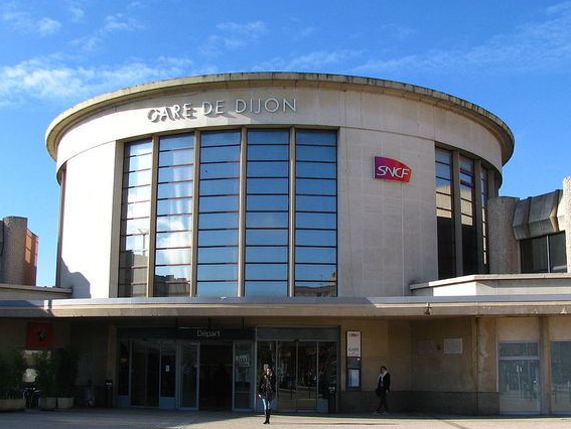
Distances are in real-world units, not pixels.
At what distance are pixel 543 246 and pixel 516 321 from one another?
4.59 m

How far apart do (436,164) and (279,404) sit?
37.1 feet

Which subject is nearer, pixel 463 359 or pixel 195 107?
pixel 463 359

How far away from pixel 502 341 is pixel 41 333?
17.0 meters

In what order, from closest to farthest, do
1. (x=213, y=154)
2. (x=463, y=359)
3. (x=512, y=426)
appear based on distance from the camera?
1. (x=512, y=426)
2. (x=463, y=359)
3. (x=213, y=154)

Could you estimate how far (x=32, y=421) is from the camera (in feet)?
66.8

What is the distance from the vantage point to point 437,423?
20.7m

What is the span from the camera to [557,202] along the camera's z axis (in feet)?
85.2

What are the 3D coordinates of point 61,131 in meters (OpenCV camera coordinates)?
(-9.88, -3.67, 33.29)

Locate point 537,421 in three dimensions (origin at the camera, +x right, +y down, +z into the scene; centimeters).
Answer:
(715, 587, 2120)

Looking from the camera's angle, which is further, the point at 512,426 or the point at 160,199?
the point at 160,199

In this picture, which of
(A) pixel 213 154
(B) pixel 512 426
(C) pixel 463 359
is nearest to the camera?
(B) pixel 512 426

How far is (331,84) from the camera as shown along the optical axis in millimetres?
28157

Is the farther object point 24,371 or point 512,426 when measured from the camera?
point 24,371

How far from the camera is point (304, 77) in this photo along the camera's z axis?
91.6ft

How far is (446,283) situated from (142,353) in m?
11.4

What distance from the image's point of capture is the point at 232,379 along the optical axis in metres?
26.4

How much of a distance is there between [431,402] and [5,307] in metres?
15.1

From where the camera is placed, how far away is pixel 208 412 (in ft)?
84.9

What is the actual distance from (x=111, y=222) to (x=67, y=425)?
1133cm

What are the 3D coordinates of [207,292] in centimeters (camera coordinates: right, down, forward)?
(-285, 287, 2751)

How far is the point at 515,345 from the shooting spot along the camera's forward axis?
2382cm

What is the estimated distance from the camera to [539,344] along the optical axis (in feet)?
77.9
